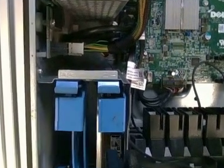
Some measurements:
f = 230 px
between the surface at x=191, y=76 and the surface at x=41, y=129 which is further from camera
The surface at x=191, y=76, I'd say.
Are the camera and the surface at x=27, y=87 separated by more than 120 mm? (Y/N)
Y
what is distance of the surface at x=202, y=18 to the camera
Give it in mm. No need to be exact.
303 mm.
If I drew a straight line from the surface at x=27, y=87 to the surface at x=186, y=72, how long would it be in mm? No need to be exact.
222 mm or so.
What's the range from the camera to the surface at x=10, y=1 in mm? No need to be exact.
About 303 mm from the camera.
